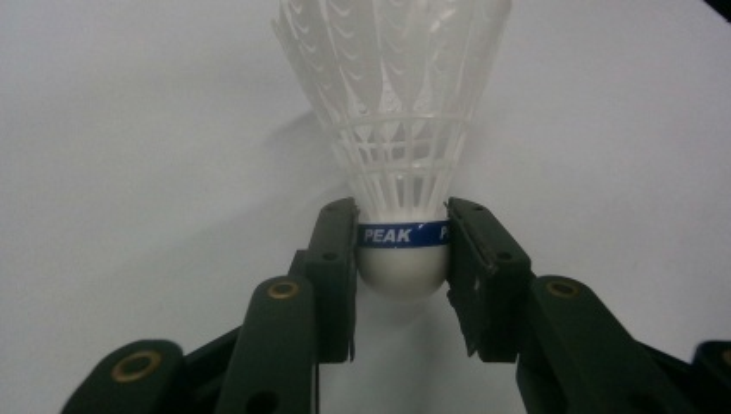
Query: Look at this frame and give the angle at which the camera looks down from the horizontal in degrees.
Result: Approx. 64°.
